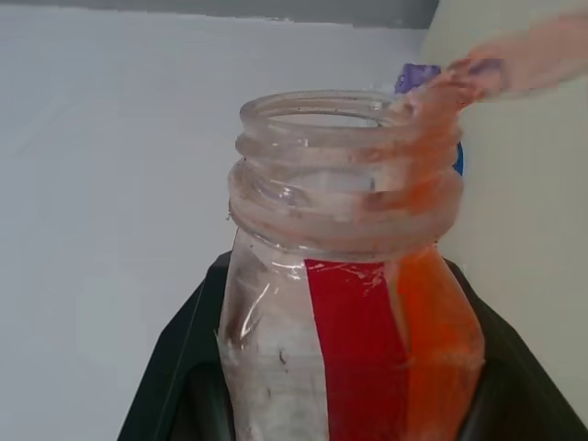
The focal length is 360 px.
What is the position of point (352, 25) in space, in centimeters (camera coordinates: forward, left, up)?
(76.6, -12.0, 41.8)

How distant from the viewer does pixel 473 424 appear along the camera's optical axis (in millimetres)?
65

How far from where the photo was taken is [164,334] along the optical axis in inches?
2.69

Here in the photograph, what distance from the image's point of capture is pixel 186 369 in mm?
61

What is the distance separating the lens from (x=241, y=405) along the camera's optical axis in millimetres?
63

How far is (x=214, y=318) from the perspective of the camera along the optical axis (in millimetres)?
69

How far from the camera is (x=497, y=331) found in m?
0.071

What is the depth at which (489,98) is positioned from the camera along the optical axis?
1.435 feet

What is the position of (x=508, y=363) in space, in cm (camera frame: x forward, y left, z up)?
(6.5, -3.8, -2.6)

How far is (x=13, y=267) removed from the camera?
50.4 cm

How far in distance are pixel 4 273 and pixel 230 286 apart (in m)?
0.585

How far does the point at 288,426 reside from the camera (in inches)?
2.50

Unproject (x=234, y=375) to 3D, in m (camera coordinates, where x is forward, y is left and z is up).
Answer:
(0.063, 0.011, -0.027)
